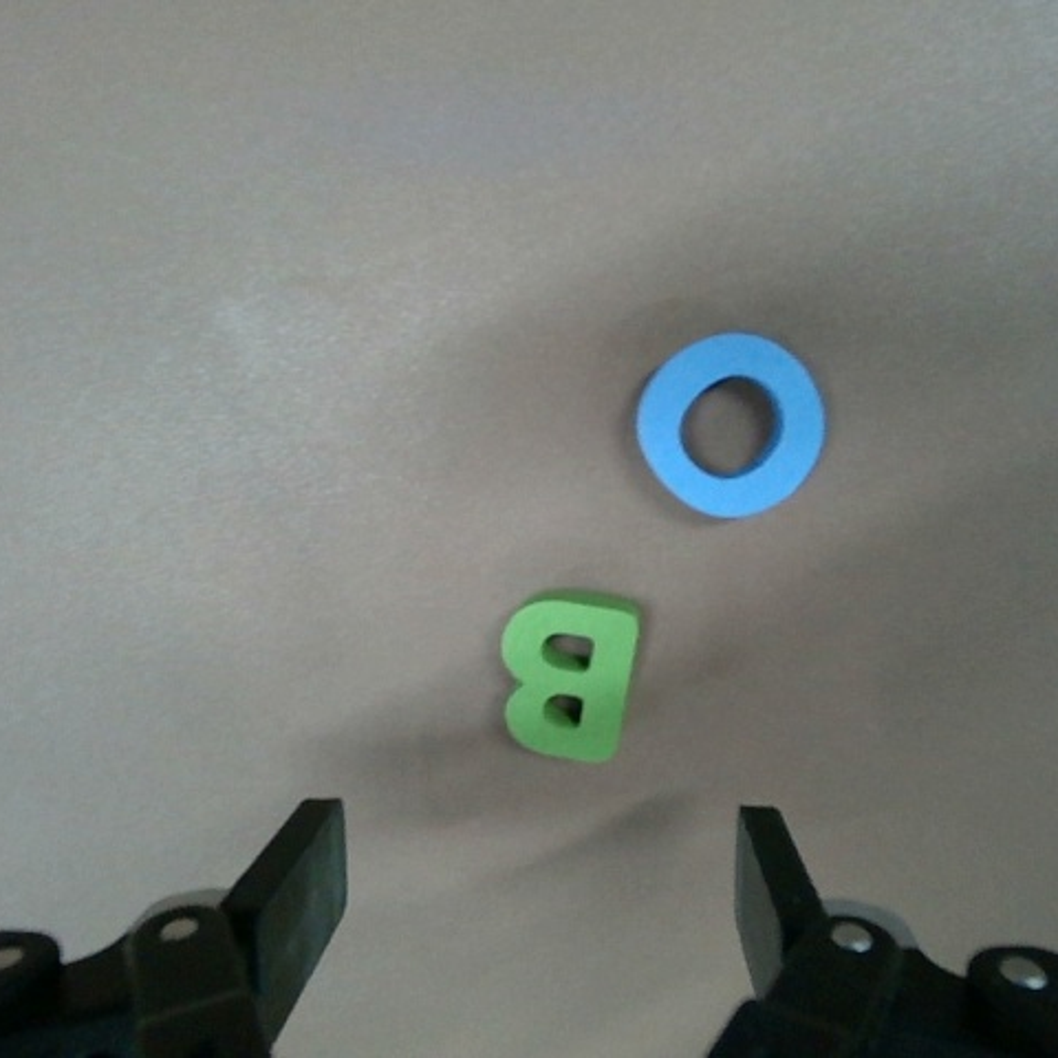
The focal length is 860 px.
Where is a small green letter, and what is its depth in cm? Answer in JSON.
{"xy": [565, 710], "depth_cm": 17.0}
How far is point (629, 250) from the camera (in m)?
0.15
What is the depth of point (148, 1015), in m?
0.09
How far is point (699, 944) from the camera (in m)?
0.18
